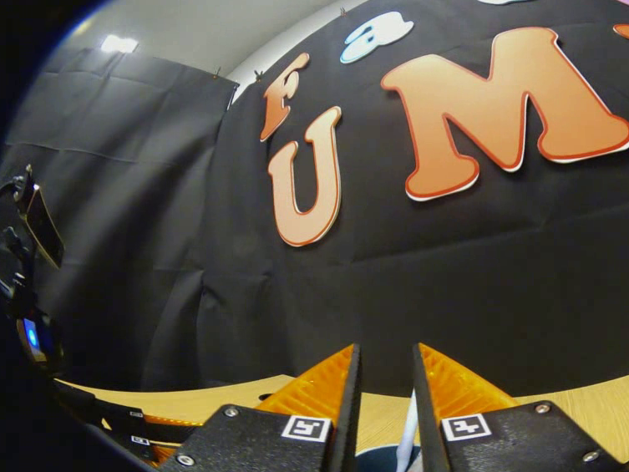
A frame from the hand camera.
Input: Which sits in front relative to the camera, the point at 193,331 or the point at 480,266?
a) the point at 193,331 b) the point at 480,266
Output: b) the point at 480,266
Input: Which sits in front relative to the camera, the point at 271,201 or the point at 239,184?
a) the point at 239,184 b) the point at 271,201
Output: b) the point at 271,201
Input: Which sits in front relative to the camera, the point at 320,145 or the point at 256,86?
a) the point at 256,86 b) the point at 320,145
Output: b) the point at 320,145
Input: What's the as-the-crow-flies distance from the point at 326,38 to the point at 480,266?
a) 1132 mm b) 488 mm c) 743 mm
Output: c) 743 mm
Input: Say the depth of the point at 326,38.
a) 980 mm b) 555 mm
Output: b) 555 mm
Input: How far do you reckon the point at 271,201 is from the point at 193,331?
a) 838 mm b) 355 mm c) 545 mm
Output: c) 545 mm
